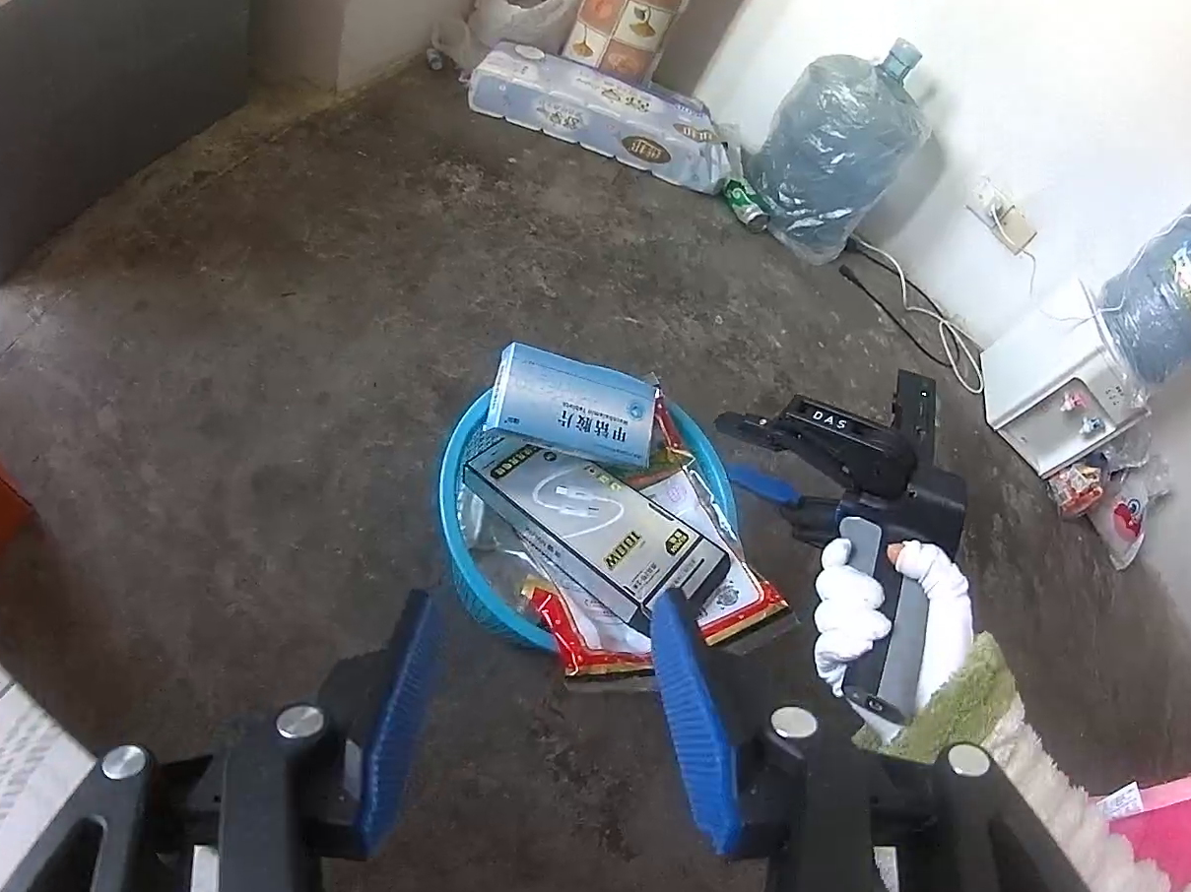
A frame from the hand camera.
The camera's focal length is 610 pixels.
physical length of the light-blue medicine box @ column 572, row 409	13.6 cm.
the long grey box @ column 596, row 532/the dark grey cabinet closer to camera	The long grey box.
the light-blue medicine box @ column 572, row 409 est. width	7.4 cm.
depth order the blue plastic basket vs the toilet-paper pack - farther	The toilet-paper pack.
